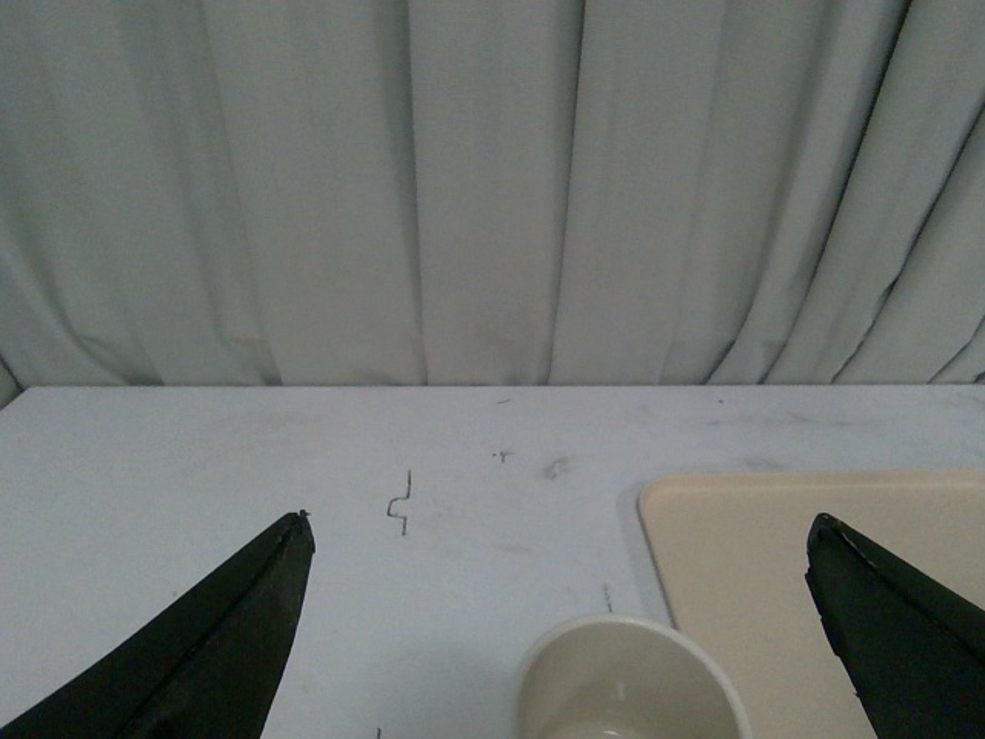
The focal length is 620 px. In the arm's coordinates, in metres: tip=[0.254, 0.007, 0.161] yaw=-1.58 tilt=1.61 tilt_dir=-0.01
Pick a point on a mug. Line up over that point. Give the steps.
Mug: at (627, 681)
Spot straight below the gripper: below the picture
Error right in the picture ~ 0.063 m
Error up in the picture ~ 0.117 m
Picture right, in the arm's axes = (cos(yaw), sin(yaw)) = (cos(-1.58), sin(-1.58)) = (-0.009, -1.000)
Picture up, in the arm's axes = (-sin(yaw), cos(yaw)) = (1.000, -0.009)
Move = error right * picture right + error up * picture up = 0.063 * (-0.009, -1.000) + 0.117 * (1.000, -0.009) = (0.116, -0.064) m
New position = tip + move = (0.254, 0.007) + (0.116, -0.064) = (0.370, -0.057) m
Distance to move = sqrt(0.116**2 + (-0.064)**2) = 0.132 m
Lined up already (within 0.02 m)? 0.132 >= 0.02, so no
